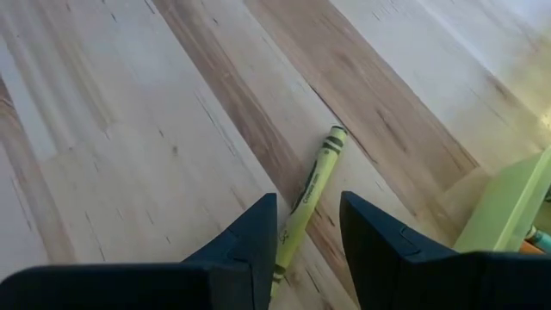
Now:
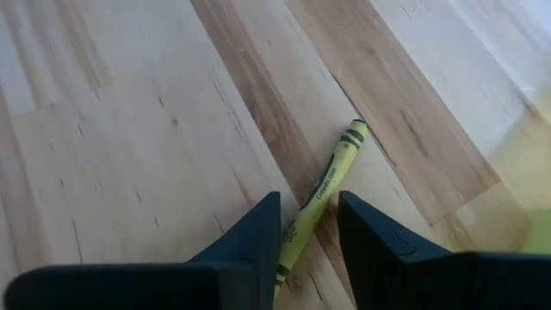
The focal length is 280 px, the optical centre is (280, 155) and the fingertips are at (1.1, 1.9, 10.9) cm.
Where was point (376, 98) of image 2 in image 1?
[352, 102]
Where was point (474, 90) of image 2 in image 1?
[447, 82]
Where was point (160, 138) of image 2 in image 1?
[166, 164]
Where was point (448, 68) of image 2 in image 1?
[419, 65]
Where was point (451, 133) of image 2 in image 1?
[427, 126]
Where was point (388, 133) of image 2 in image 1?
[366, 132]
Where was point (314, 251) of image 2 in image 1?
[308, 249]
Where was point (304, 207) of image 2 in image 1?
[293, 211]
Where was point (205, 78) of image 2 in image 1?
[198, 107]
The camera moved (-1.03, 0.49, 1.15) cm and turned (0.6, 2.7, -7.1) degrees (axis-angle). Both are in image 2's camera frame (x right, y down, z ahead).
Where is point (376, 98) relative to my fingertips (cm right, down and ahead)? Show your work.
Match in image 1: (352, 102)
Lens distortion: small
Corrected for the turn = (352, 102) rotated by (-0.6, -2.7, 7.1) degrees = (344, 114)
Shift in x = 344 - 376 = -32 px
Pixels from centre = 344 - 280 = 64 px
Depth = (focal length * move right - pixels from centre * move ahead) / shift = (280 * (-1.03) - 64 * 1.15) / (-32) = (-288.4 - 73.6) / (-32) = -362 / (-32) = 11.3 cm
Right of the camera = (x - centre x) * depth / focal length = (376 - 280) * 11.3 / 280 = 3.9 cm
Down from the camera = (y - centre y) * depth / focal length = (98 - 155) * 11.3 / 280 = -2.3 cm
From the fingertips = (right, down, depth) - fingertips = (3.9, -2.3, 11.3) - (1.1, 1.9, 10.9) = (2.8, -4.2, 0.4) cm
If I closed now, would that point be between the fingertips? no
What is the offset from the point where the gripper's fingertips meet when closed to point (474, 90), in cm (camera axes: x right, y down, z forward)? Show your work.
Match in image 1: (447, 82)
Lens distortion: small
Corrected for the turn = (447, 82) rotated by (-0.6, -2.7, 7.1) degrees = (437, 107)
Shift in x = 437 - 474 = -37 px
Pixels from centre = 437 - 280 = 157 px
Depth = (focal length * move right - pixels from centre * move ahead) / shift = (280 * (-1.03) - 157 * 1.15) / (-37) = (-288.4 - 180.55) / (-37) = -468.95 / (-37) = 12.7 cm
Right of the camera = (x - centre x) * depth / focal length = (474 - 280) * 12.7 / 280 = 8.8 cm
Down from the camera = (y - centre y) * depth / focal length = (90 - 155) * 12.7 / 280 = -2.9 cm
From the fingertips = (right, down, depth) - fingertips = (8.8, -2.9, 12.7) - (1.1, 1.9, 10.9) = (7.7, -4.8, 1.8) cm
If I closed now, would that point be between the fingertips? no
